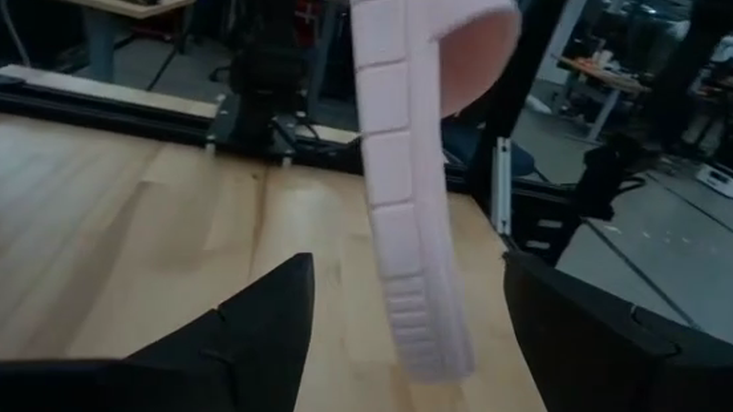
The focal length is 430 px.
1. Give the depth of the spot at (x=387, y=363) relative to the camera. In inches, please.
Approximately 14.7 inches.
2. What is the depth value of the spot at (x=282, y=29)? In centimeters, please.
Estimated at 55.3 centimeters.
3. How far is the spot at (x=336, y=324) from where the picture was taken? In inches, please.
The camera is 15.7 inches from the spot at (x=336, y=324).
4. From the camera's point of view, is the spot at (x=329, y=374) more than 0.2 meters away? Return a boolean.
true
